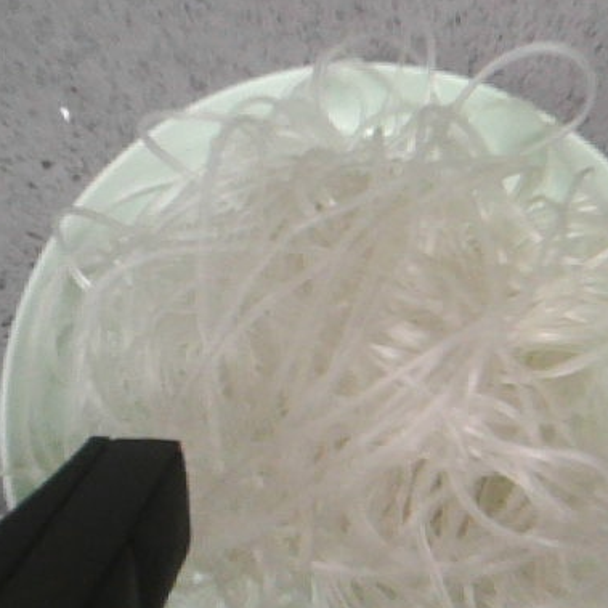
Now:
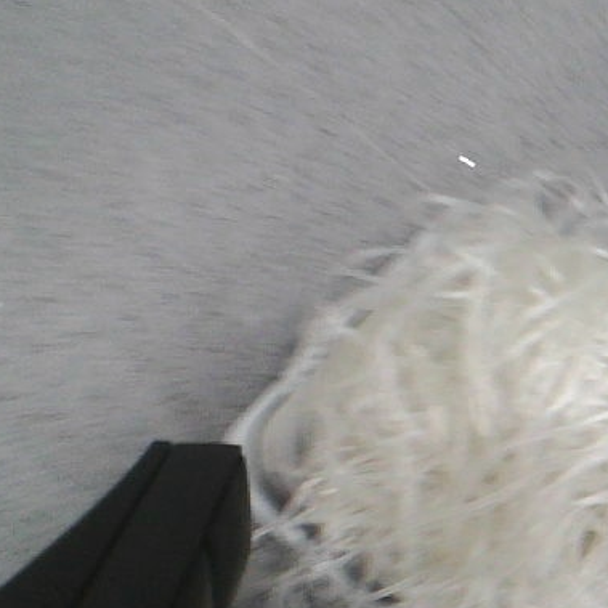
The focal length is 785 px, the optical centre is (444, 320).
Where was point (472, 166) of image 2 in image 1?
out of view
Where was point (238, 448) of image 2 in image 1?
on the gripper
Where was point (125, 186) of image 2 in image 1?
out of view
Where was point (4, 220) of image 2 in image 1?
out of view
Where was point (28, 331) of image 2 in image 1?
out of view
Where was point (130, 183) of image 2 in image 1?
out of view
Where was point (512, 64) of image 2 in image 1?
out of view
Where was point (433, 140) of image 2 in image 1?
out of view
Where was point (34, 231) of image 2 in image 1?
out of view
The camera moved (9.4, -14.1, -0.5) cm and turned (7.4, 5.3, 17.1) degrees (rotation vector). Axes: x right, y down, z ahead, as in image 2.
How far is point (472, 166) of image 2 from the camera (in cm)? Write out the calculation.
Match in image 1: out of view, so can't triangulate
Estimated depth ≈ 34.7 cm
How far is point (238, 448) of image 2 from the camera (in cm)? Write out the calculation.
Match in image 1: it moves with the camera, so can't triangulate
Estimated depth ≈ 10.7 cm
